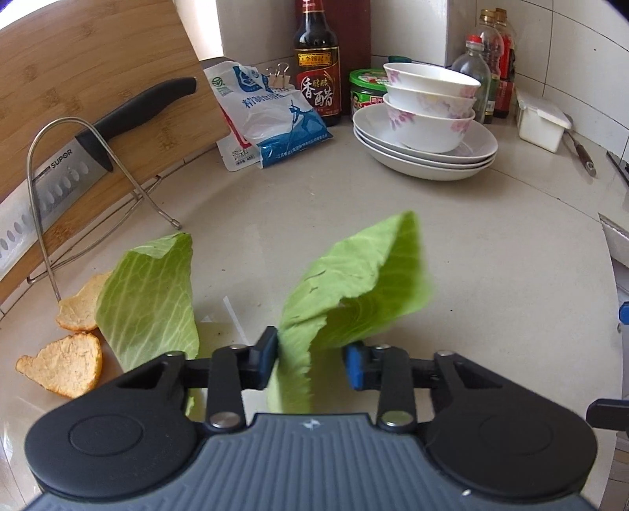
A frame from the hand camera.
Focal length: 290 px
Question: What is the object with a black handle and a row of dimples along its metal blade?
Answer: It is a kitchen knife.

Question: What's nearer the camera in this picture, point (71,223) or point (92,270)? Tell me briefly.
Answer: That's point (71,223).

Question: The white box located at (541,124) or the spot located at (91,146), farther from camera? Tell me briefly.
Answer: The more distant is the white box.

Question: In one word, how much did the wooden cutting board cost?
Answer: Unknown

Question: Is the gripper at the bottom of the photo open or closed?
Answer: It is open

Question: How far away does the salt bag located at (271,122) sit from the point where this was shot? Tell me briefly.
Answer: The salt bag located at (271,122) sits about 325 millimeters away.

